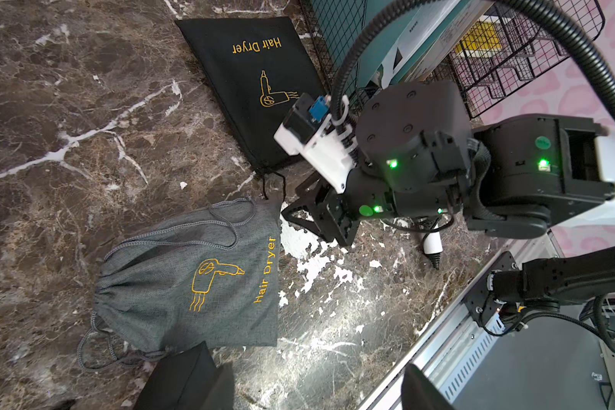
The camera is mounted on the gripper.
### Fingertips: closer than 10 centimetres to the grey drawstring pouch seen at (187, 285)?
no

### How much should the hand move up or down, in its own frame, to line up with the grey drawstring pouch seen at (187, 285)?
down: 9.5 centimetres

